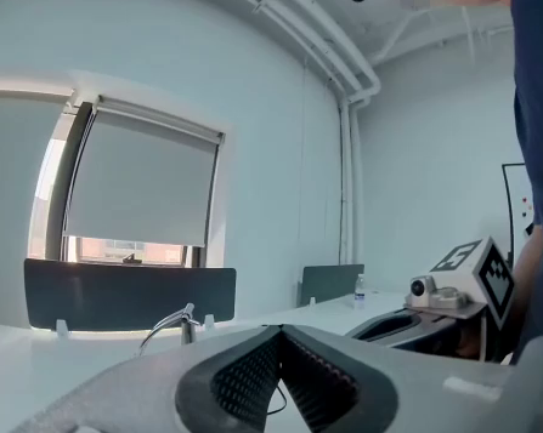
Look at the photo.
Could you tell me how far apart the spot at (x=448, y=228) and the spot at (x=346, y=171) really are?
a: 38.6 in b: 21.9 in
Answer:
a
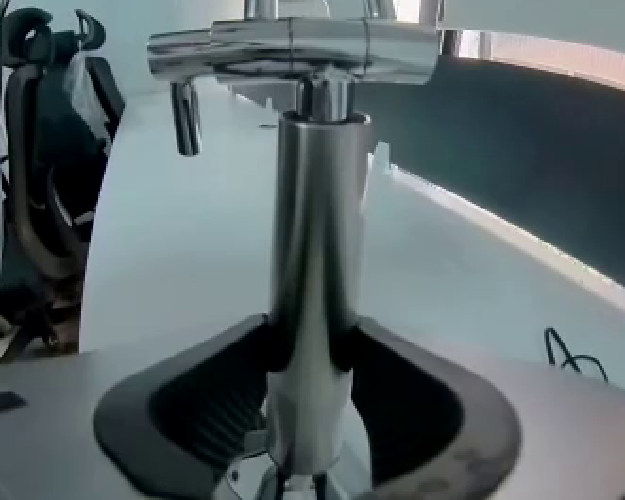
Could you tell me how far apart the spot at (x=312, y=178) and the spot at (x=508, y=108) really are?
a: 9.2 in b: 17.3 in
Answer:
b
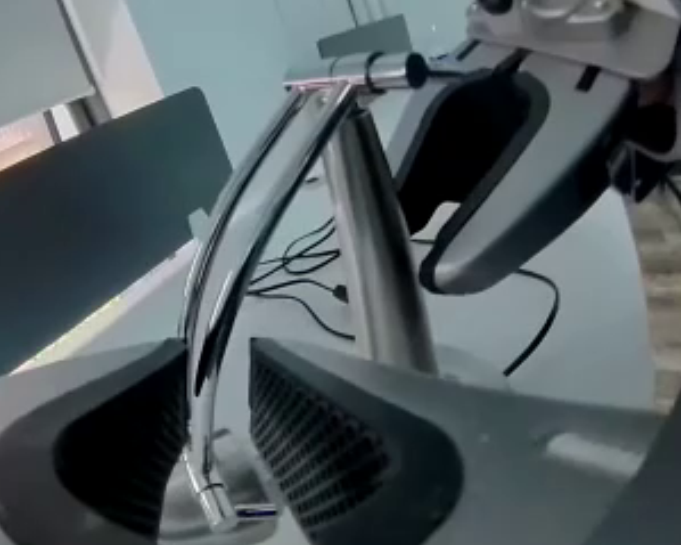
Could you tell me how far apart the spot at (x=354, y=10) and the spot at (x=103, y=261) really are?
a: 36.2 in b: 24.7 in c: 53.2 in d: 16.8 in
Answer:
c
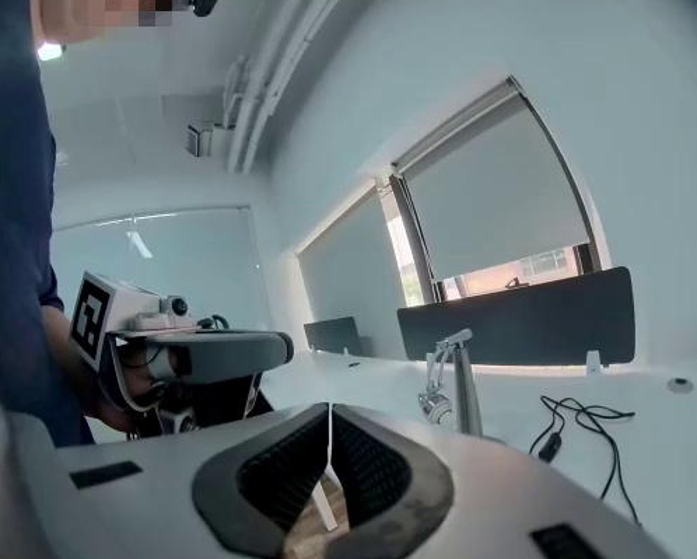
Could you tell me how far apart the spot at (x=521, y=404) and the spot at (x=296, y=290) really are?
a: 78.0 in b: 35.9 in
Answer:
a
